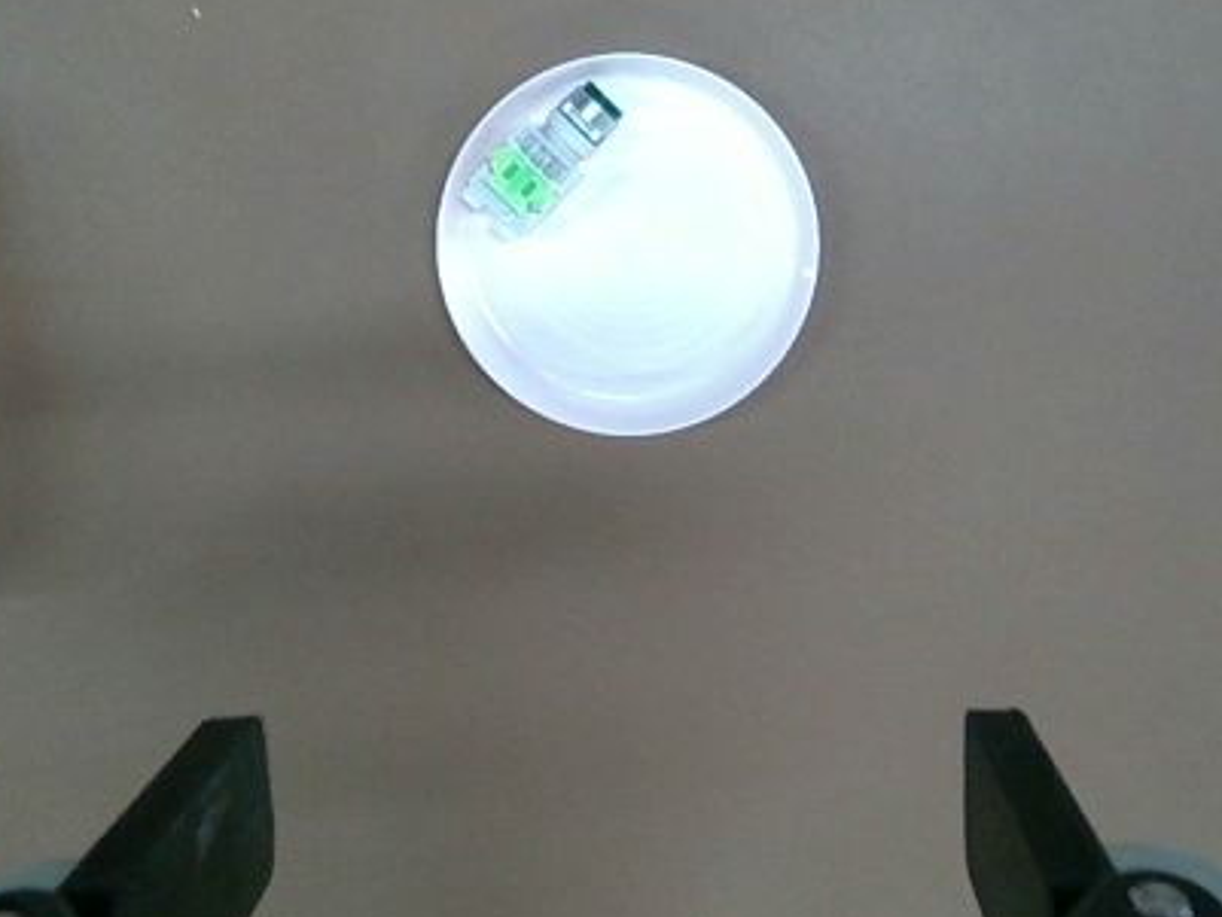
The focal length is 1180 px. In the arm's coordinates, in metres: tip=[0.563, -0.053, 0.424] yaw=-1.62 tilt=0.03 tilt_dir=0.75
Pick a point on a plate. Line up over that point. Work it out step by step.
Plate: pixel (638, 315)
Spot straight below the gripper: (684, 344)
Error right in the picture ≈ -0.023 m
Error up in the picture ≈ 0.015 m
Picture right, in the arm's axes = (cos(yaw), sin(yaw)) = (cos(-1.62), sin(-1.62)) = (-0.049, -0.999)
Picture up, in the arm's axes = (-sin(yaw), cos(yaw)) = (0.999, -0.049)
Move = error right · picture right + error up · picture up = -0.023 · (-0.049, -0.999) + 0.015 · (0.999, -0.049) = (0.016, 0.022) m
Target = tip + move = (0.563, -0.053) + (0.016, 0.022) = (0.579, -0.031) m
Distance to move = √(0.016² + 0.022²) = 0.027 m
Lined up to begin with (within 0.02 m)? 0.027 ≥ 0.02, so no
